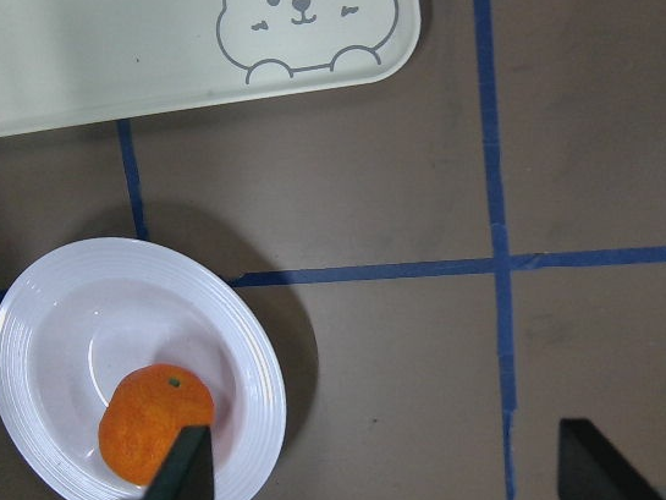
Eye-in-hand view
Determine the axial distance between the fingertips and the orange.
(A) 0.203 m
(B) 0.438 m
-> A
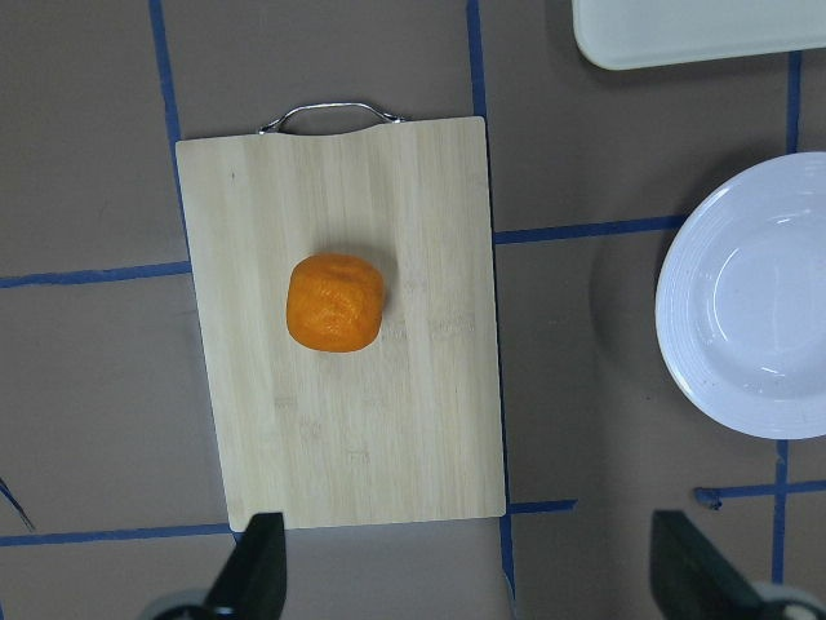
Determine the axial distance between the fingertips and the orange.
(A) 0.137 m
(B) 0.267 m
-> B
